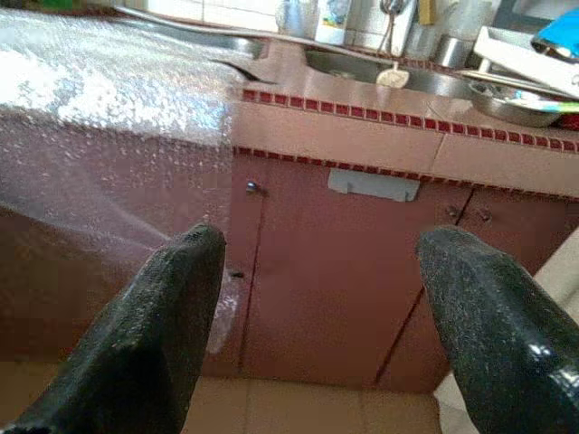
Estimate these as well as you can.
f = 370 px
In the comparison between point 15,20 and point 180,270, the closer to the camera is point 180,270.
When point 558,274 and point 42,164 are compared by distance to the camera, the closer is point 42,164.
As for point 274,150 and point 346,183, the farther away is point 346,183.
